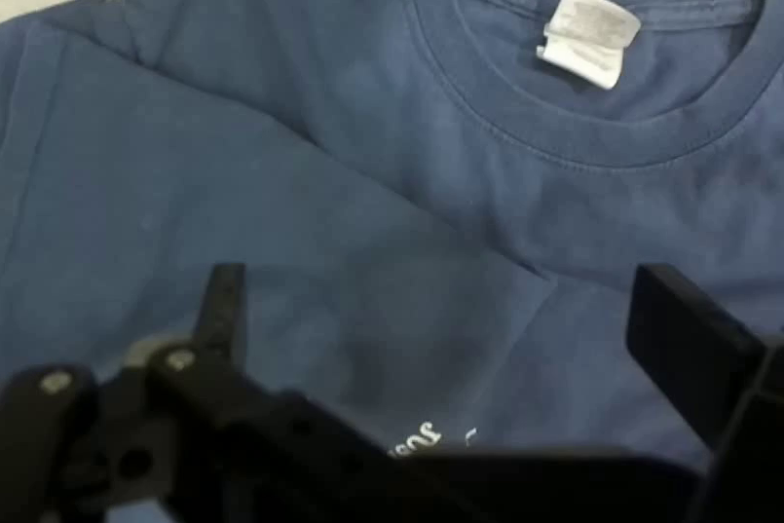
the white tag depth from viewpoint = 29.1 centimeters
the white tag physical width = 3.3 centimeters
